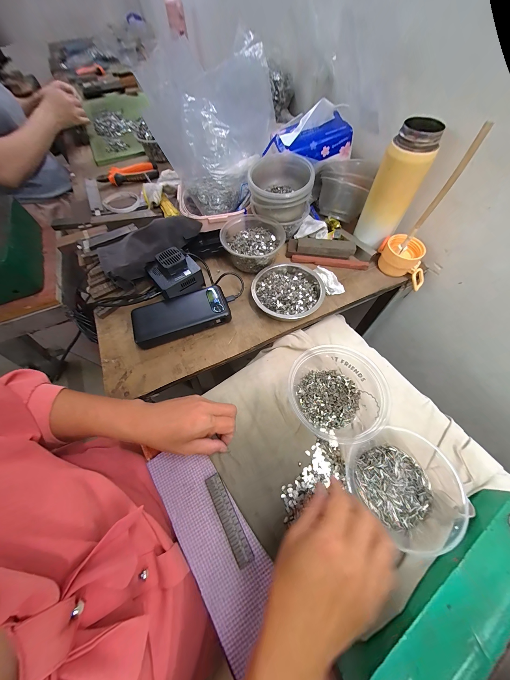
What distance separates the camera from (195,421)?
0.264 metres

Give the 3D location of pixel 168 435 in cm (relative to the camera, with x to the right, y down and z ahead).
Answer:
(-9.9, 10.9, 25.9)

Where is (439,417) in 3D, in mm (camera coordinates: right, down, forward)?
(279, 118, 343)

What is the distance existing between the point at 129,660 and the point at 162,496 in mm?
132

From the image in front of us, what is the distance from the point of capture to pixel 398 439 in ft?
1.048

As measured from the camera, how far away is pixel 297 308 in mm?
377

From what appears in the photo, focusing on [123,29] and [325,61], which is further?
[123,29]

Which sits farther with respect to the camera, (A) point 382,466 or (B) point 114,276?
(B) point 114,276

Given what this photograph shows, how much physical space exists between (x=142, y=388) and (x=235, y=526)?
220 millimetres

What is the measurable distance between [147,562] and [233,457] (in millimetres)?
136

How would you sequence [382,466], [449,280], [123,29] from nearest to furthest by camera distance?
[382,466] → [449,280] → [123,29]

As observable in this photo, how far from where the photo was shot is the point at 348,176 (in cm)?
42.7

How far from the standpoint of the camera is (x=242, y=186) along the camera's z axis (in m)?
0.470

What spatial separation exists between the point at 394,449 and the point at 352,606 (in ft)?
0.623

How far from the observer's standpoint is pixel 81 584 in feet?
0.534

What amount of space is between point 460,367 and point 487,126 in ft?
1.309

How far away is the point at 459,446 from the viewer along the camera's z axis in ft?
1.047

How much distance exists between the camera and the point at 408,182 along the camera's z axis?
0.350 metres

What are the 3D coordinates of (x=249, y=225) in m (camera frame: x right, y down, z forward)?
(-0.012, -0.227, 0.452)

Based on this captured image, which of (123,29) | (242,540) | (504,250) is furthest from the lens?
(123,29)

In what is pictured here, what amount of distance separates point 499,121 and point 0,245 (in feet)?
2.728

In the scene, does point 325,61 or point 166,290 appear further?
point 325,61

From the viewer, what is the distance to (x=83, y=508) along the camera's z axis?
8.07 inches
